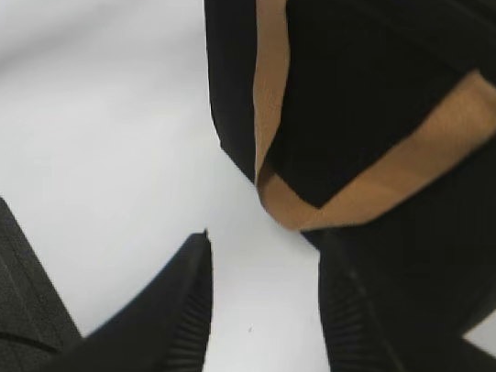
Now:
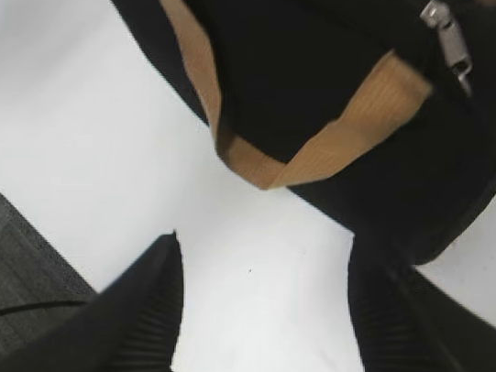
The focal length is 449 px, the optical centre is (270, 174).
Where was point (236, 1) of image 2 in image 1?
[331, 21]
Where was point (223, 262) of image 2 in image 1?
[223, 311]
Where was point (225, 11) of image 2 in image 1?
[317, 31]
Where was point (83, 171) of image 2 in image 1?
[97, 193]
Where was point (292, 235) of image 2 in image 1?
[303, 295]
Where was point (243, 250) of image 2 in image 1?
[248, 302]
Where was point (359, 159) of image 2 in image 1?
[412, 196]
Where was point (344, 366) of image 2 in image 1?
out of view
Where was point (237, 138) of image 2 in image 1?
[276, 176]
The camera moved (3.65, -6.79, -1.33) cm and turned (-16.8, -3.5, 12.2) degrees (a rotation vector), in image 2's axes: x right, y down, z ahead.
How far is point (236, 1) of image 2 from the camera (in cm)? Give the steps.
In image 1: (331, 21)
Lens distortion: small
With the camera's turn undone = (331, 21) rotated by (16.8, 3.5, -12.2) degrees = (316, -164)
Disparity in y = -164 - 1 = -165 px
Pixels from centre = -164 - 174 = -338 px
Depth = (focal length · move down - pixels from centre · move ahead) / disparity = (449 · (-6.79) - (-338) · (-1.33)) / (-165) = (-3048.71 - 449.54) / (-165) = -3498.25 / (-165) = 21.2 cm
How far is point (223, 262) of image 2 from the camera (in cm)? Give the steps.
In image 1: (223, 311)
Lens distortion: small
With the camera's turn undone = (223, 311) rotated by (16.8, 3.5, -12.2) degrees = (267, 180)
Disparity in y = 180 - 262 = -82 px
Pixels from centre = 180 - 174 = 6 px
Depth = (focal length · move down - pixels from centre · move ahead) / disparity = (449 · (-6.79) - 6 · (-1.33)) / (-82) = (-3048.71 - (-7.98)) / (-82) = -3040.73 / (-82) = 37.1 cm
